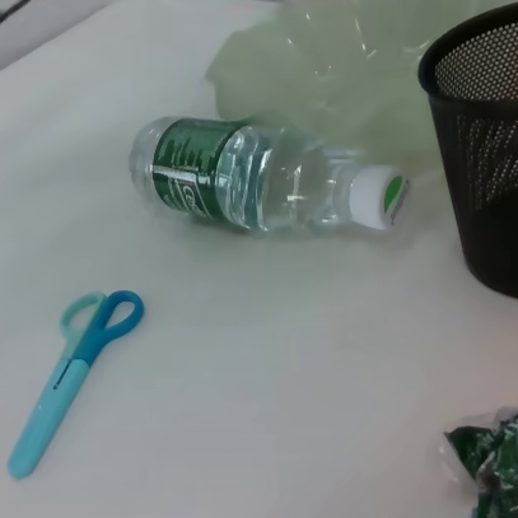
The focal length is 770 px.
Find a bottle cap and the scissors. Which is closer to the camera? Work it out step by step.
Bottle cap: at (378, 191), depth ≈ 37.4 cm
Scissors: at (87, 343), depth ≈ 42.2 cm
Compare the depths: 37.4 < 42.2
Closer to the camera: bottle cap
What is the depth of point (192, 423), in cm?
35.8
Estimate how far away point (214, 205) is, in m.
0.438
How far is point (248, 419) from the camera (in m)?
0.346
